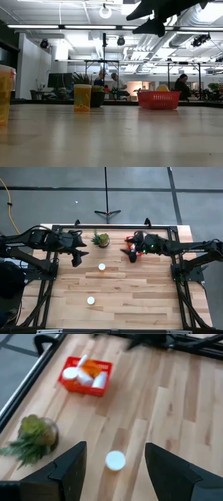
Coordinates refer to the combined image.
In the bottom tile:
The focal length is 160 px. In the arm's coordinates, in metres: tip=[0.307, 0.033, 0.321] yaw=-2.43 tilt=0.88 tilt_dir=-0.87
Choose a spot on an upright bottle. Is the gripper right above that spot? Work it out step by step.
Upright bottle: at (115, 459)
Where the gripper would land: (107, 497)
Offset right in the picture ~ 0.019 m
Offset up in the picture ~ 0.073 m
Picture right, in the arm's axes = (cos(yaw), sin(yaw)) = (cos(-2.43), sin(-2.43)) = (-0.757, -0.653)
Picture up, in the arm's axes = (-sin(yaw), cos(yaw)) = (0.653, -0.757)
Move = offset right * picture right + offset up * picture up = 0.019 * (-0.757, -0.653) + 0.073 * (0.653, -0.757) = (0.033, -0.068) m
Goal = tip + move = (0.307, 0.033) + (0.033, -0.068) = (0.340, -0.035) m
Distance to move = sqrt(0.033**2 + (-0.068)**2) = 0.076 m
Lined up (within 0.02 m)? 0.076 >= 0.02, so no
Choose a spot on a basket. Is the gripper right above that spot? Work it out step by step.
Basket: at (84, 375)
Where the gripper would land: (107, 497)
Offset right in the picture ~ -0.065 m
Offset up in the picture ~ 0.336 m
Picture right, in the arm's axes = (cos(yaw), sin(yaw)) = (cos(-2.43), sin(-2.43)) = (-0.757, -0.653)
Picture up, in the arm's axes = (-sin(yaw), cos(yaw)) = (0.653, -0.757)
Move = offset right * picture right + offset up * picture up = -0.065 * (-0.757, -0.653) + 0.336 * (0.653, -0.757) = (0.269, -0.212) m
Goal = tip + move = (0.307, 0.033) + (0.269, -0.212) = (0.576, -0.179) m
Distance to move = sqrt(0.269**2 + (-0.212)**2) = 0.342 m
Lined up (within 0.02 m)? 0.342 >= 0.02, so no
